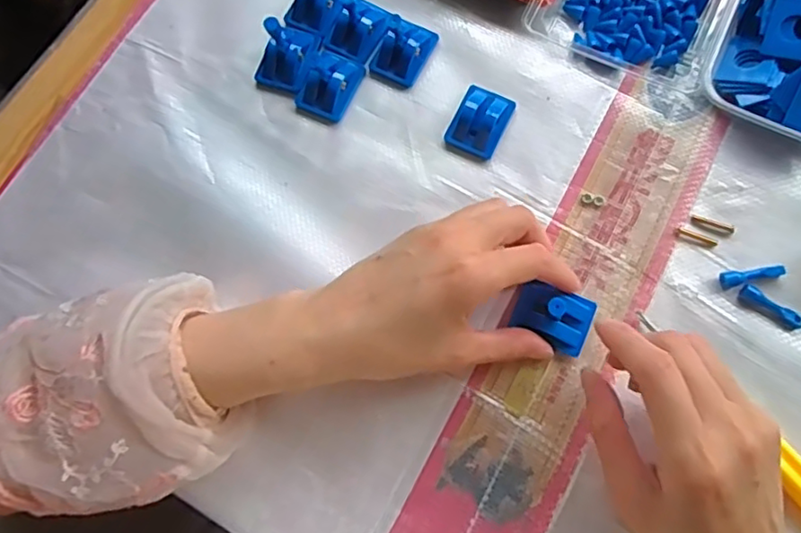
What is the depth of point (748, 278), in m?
0.36
